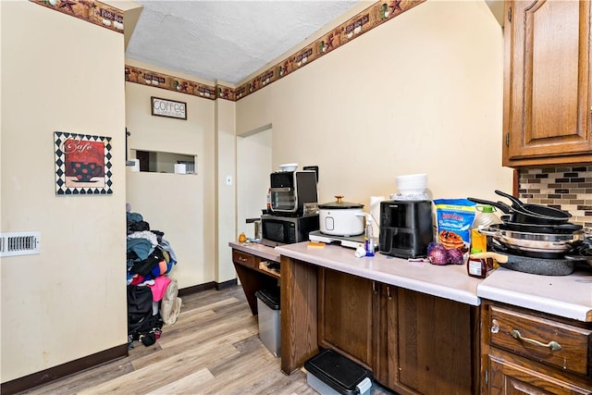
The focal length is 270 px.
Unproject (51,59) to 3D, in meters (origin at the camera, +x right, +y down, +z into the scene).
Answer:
(-1.67, -0.94, 1.87)

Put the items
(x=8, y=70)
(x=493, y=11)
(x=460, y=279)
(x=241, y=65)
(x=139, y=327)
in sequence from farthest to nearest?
1. (x=241, y=65)
2. (x=139, y=327)
3. (x=8, y=70)
4. (x=493, y=11)
5. (x=460, y=279)

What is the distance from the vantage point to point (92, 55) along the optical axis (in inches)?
79.6

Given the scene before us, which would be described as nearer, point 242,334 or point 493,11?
point 493,11

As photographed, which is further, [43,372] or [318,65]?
[318,65]

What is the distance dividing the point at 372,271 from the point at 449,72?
1.31 m

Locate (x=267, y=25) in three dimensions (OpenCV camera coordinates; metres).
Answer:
(-0.24, -1.49, 2.38)

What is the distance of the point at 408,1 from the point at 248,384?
2.78 meters

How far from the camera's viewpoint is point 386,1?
78.1 inches

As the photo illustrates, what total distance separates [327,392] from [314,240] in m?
0.93

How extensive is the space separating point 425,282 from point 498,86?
1.16 meters

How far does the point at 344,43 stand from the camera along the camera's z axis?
2.27 meters

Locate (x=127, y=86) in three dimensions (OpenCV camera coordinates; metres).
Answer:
(-1.84, -1.21, 2.99)

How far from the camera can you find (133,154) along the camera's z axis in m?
3.08

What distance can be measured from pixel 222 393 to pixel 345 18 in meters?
2.89

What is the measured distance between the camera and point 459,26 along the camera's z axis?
5.35ft

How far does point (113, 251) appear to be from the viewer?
2.13 m

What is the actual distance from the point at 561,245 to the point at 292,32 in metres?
2.46

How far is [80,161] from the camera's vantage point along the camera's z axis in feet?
6.45

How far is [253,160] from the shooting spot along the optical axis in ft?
12.8

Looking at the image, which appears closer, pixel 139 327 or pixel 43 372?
pixel 43 372

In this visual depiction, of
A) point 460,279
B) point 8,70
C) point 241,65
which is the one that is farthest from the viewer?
point 241,65

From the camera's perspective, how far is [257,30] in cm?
244
